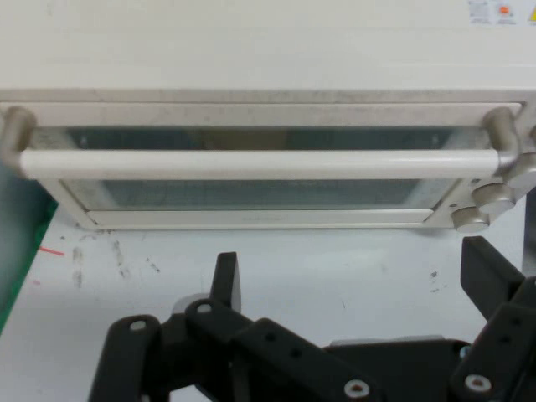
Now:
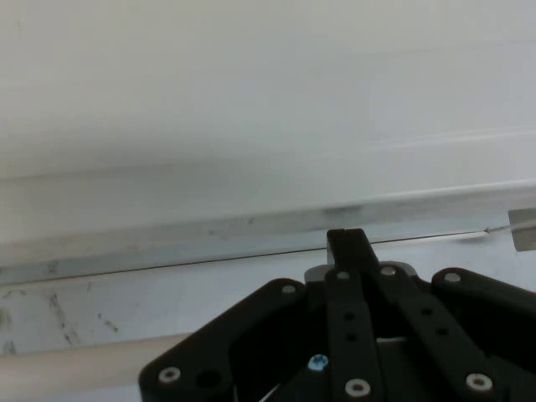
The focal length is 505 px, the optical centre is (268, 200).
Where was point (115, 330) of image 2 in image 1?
[158, 271]
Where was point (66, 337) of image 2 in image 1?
[121, 272]
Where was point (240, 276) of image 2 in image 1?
[255, 243]
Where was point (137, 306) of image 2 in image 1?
[176, 256]
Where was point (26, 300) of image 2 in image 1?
[95, 243]
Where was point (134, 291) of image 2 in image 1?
[175, 245]
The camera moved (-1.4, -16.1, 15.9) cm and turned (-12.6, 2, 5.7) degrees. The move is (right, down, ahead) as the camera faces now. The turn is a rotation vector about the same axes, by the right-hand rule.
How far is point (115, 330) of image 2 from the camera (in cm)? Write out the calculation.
Match in image 1: (158, 271)
Lens distortion: small
Without the rotation = (158, 271) rotated by (12.6, -2, -5.7) degrees = (143, 171)
Parallax in y = 171 - 330 = -159 px
Pixels from centre = 171 - 200 = -29 px
Depth = (focal length · move down - pixels from centre · move ahead) / parallax = (505 · (-16.1) - (-29) · 15.9) / (-159) = (-8130.5 - (-461.1)) / (-159) = -7669.4 / (-159) = 48.2 cm
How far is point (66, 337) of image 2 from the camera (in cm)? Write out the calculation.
Match in image 1: (121, 272)
Lens distortion: small
Without the rotation = (121, 272) rotated by (12.6, -2, -5.7) degrees = (106, 176)
Parallax in y = 176 - 337 = -161 px
Pixels from centre = 176 - 200 = -24 px
Depth = (focal length · move down - pixels from centre · move ahead) / parallax = (505 · (-16.1) - (-24) · 15.9) / (-161) = (-8130.5 - (-381.6)) / (-161) = -7748.9 / (-161) = 48.1 cm
